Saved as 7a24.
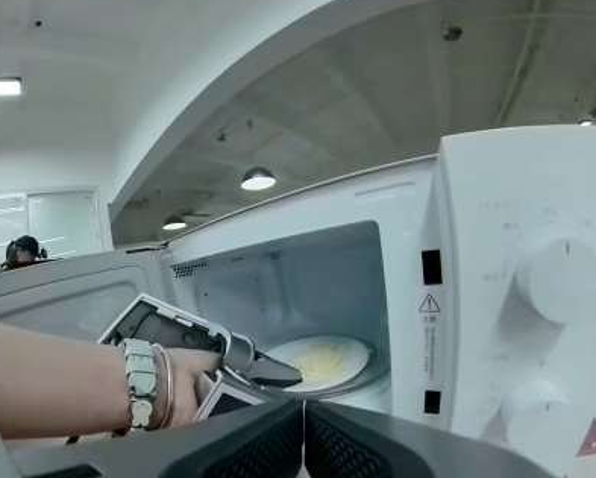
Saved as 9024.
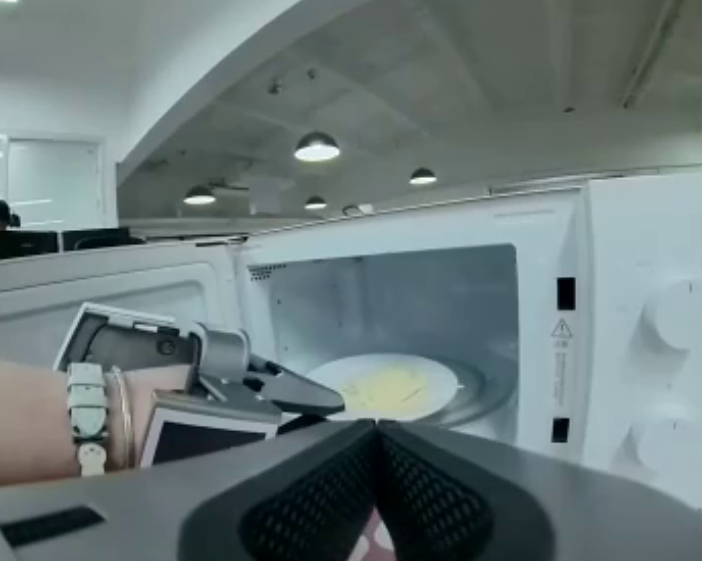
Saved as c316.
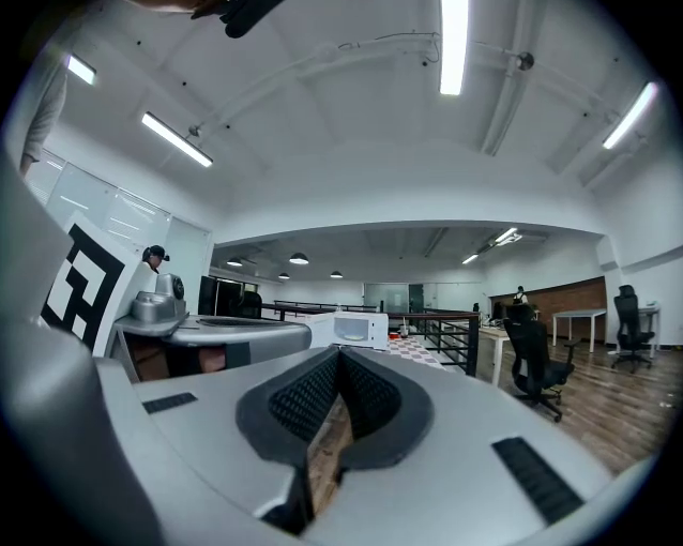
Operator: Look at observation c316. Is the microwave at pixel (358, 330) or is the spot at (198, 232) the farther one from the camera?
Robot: The spot at (198, 232)
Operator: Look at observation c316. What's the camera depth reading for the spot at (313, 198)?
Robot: 249.6 centimetres
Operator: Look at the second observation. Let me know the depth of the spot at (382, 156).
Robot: 630.1 centimetres
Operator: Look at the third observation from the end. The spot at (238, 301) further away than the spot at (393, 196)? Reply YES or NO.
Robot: YES
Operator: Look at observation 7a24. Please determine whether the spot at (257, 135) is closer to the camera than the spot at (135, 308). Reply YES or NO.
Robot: NO
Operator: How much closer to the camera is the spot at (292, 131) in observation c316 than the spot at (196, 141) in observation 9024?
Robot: 235.2 centimetres
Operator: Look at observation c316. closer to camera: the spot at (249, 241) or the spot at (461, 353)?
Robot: The spot at (461, 353)
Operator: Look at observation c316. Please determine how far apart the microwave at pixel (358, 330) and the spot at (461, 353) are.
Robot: 160.5 centimetres
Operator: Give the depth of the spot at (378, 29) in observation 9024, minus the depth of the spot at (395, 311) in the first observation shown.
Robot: 267.0 centimetres
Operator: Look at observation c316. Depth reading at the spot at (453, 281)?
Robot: 518.4 centimetres
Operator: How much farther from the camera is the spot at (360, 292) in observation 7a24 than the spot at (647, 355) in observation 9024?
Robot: 29.2 centimetres
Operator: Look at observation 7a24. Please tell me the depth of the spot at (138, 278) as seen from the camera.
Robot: 26.4 centimetres
